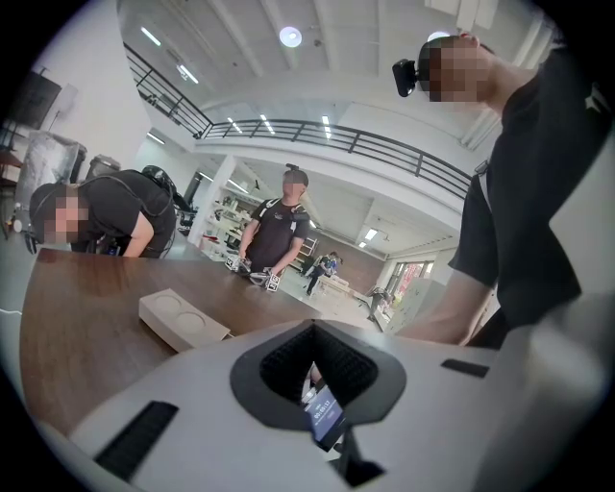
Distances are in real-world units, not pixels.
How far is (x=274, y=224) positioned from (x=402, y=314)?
300.2 centimetres

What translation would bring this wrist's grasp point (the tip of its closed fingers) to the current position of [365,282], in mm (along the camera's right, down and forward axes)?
(2185, 1341, 5384)

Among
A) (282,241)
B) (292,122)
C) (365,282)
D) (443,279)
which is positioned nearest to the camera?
(282,241)

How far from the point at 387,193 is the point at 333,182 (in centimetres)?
91.1

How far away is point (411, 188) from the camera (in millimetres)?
1911

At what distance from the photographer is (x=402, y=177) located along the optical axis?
6.251 ft

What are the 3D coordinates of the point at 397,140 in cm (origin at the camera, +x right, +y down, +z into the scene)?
(169.5, -209.6, 220.9)

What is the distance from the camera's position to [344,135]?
2.450 m

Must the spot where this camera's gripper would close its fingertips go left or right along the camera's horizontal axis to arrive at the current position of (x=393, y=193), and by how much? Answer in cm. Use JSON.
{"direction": "right", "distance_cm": 126.3}

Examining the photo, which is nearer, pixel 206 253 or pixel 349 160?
pixel 349 160

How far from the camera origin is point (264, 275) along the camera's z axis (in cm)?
92.6

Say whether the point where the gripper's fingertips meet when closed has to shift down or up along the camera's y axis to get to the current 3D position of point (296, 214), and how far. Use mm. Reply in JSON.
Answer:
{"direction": "up", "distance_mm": 316}

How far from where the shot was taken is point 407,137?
2.250 m

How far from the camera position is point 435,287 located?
2.061 m

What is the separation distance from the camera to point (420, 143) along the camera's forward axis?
85.73 inches

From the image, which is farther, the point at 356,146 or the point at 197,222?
the point at 197,222

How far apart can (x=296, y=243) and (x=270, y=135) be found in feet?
10.466

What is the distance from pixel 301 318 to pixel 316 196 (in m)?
3.940

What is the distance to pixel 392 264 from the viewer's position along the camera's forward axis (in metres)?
5.332

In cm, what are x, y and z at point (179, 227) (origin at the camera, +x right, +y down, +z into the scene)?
(-410.0, -65.0, 362.7)

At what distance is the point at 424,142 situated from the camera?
7.093ft

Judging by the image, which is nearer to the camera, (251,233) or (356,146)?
(251,233)

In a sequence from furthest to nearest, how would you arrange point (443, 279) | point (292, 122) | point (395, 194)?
point (292, 122)
point (443, 279)
point (395, 194)

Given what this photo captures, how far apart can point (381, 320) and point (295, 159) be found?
5.284 metres

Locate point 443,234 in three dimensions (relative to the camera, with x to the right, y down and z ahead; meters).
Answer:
(2.976, -0.293, 2.584)

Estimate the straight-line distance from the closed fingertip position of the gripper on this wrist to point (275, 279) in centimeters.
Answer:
87.9

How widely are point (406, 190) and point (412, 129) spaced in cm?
188.4
